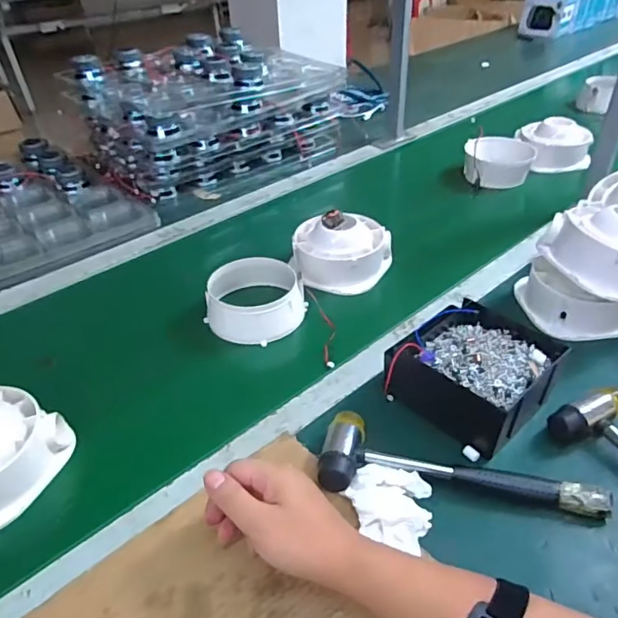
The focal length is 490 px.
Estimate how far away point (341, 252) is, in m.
0.673
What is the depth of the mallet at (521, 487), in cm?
45.1
